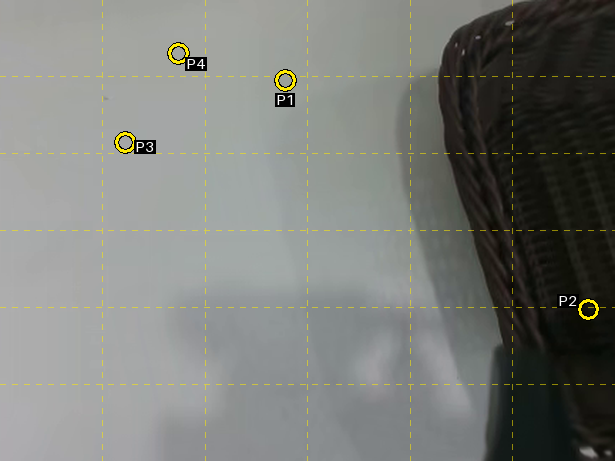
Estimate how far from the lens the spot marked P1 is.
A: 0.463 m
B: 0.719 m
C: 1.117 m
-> A: 0.463 m
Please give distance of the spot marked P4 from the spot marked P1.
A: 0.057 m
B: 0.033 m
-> A: 0.057 m
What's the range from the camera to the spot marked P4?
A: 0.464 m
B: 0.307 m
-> A: 0.464 m
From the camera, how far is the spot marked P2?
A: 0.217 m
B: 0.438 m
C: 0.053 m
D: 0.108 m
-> B: 0.438 m
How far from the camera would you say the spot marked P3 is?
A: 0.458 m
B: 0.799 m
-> A: 0.458 m
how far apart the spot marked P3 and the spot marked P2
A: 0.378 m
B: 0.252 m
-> B: 0.252 m
